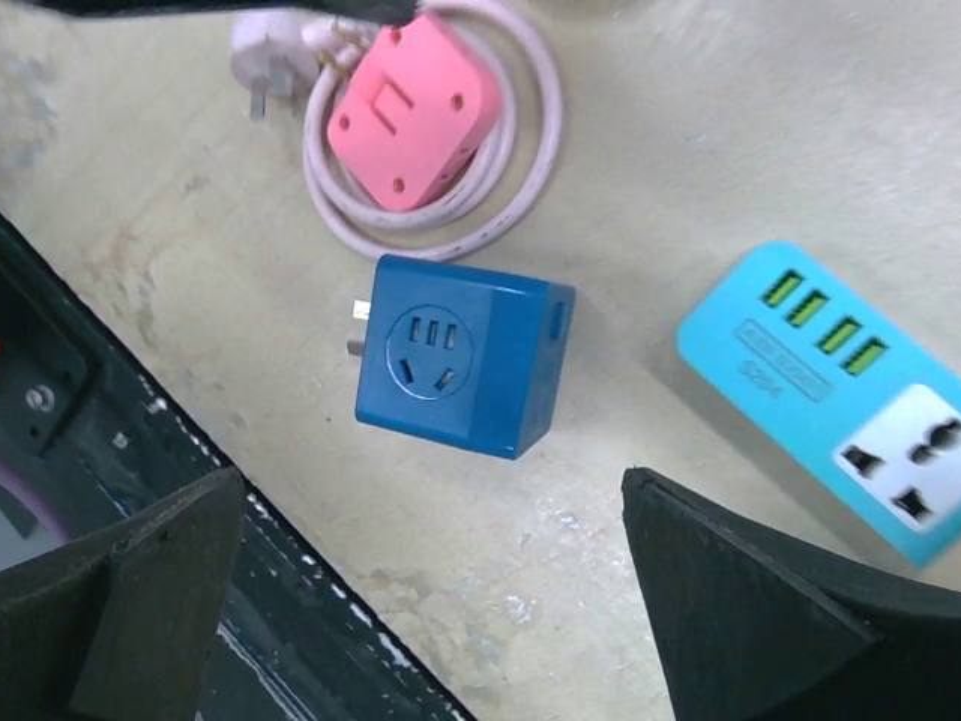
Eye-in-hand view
Q: whats the distance to the teal power strip located at (886, 427) from the gripper fingers
Reply in plain English.
A: Something like 0.145 m.
Q: How far left/right must the TCP travel to sit in line with the blue cube plug located at (467, 323)? Reply in plain English.
A: Maybe 0.010 m right.
Q: Depth of the blue cube plug located at (467, 323) from the viewer? Reply in plain English.
A: The blue cube plug located at (467, 323) sits about 0.207 m away.
